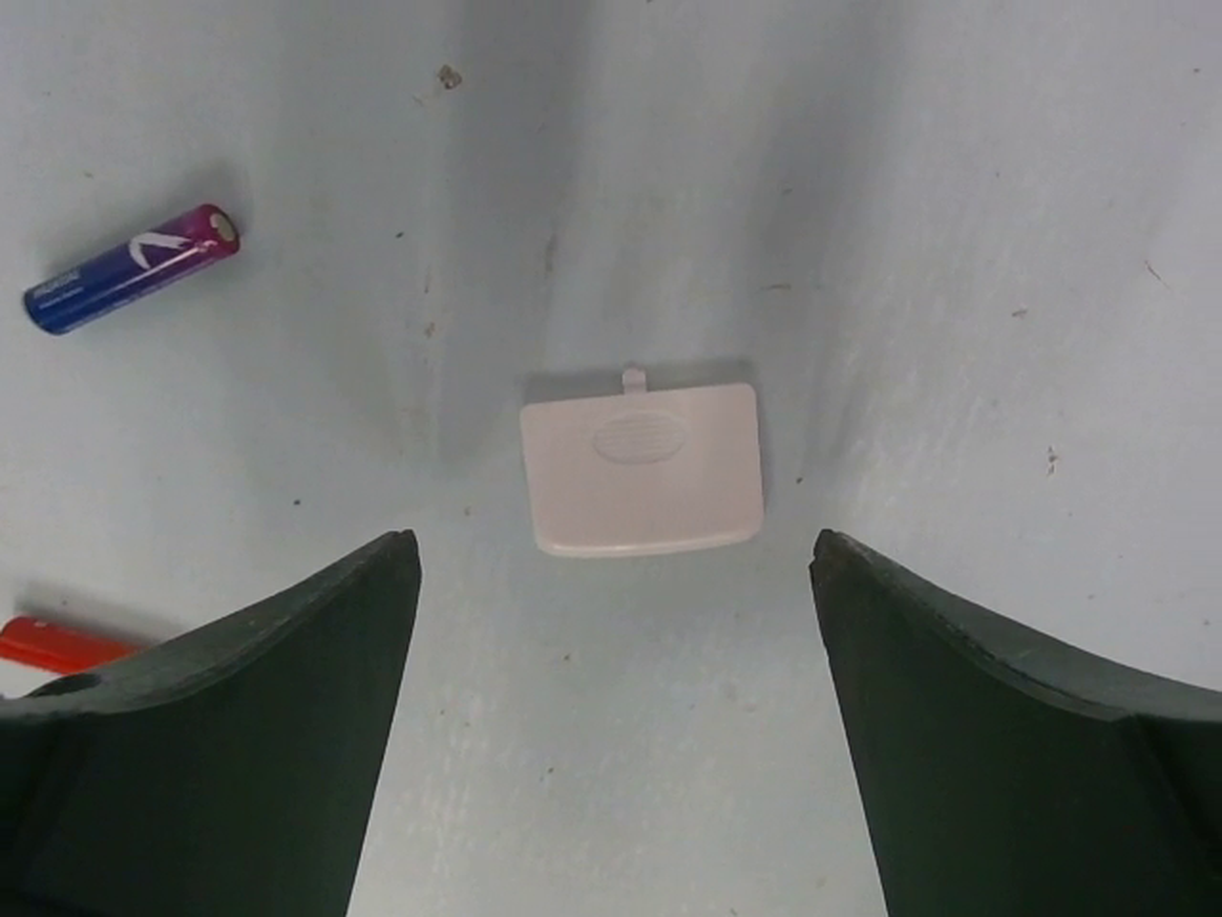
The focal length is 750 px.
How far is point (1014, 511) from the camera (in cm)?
16.4
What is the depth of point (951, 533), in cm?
16.6
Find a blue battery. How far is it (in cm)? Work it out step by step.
Pixel: (201, 237)
Edge pixels: (31, 316), (232, 223)
Apparent span = sqrt((232 - 31)**2 + (316 - 223)**2) = 221 px
Physical span ~ 4.4 cm
Distance from the camera = focal length * physical span / apparent span = 750 * 4.4 / 221 = 14.9 cm
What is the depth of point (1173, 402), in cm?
15.5
